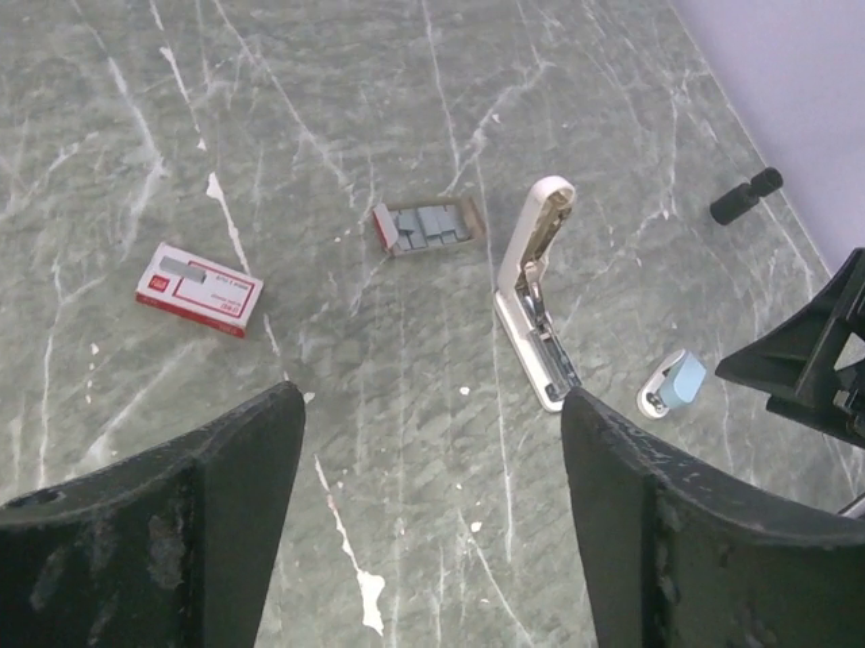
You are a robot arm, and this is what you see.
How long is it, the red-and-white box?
Taking its longest dimension, the red-and-white box measures about 0.068 meters.

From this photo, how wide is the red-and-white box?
The true width of the red-and-white box is 0.040 meters.

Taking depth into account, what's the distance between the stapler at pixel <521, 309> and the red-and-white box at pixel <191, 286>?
Going straight from the stapler at pixel <521, 309> to the red-and-white box at pixel <191, 286> covers 0.228 meters.

